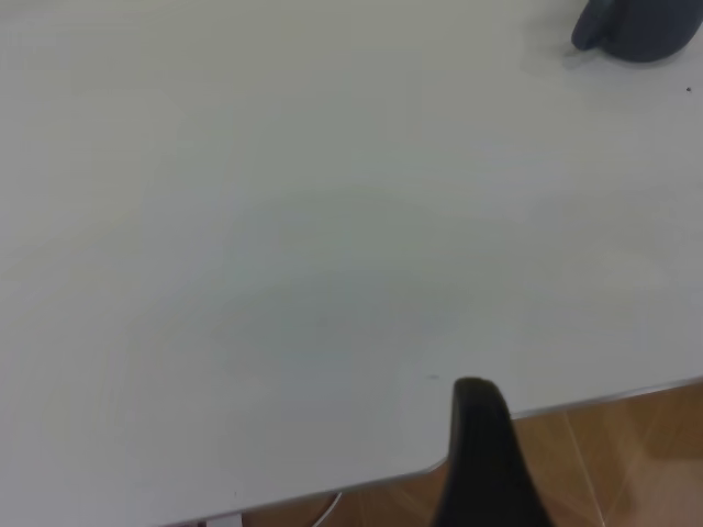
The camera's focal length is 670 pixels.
The depth of the surface at (x=401, y=165) is 0.569 m.
From the look of it, the surface at (x=662, y=227) is 0.539 m from the camera.
In the real scene, the surface at (x=222, y=352) and the surface at (x=237, y=251) are separated by 0.084 m, point to point.
The surface at (x=222, y=352) lies at roughly 0.501 m from the camera.
